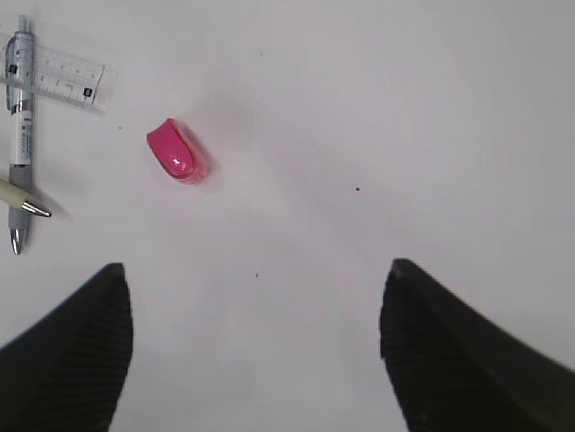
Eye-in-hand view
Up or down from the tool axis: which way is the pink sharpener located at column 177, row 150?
down
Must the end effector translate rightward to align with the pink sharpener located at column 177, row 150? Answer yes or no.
no
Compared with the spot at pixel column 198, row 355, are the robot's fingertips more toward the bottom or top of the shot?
top
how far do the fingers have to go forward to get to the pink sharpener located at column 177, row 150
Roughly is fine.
6 inches
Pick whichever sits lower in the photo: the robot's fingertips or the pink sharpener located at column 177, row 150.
the robot's fingertips
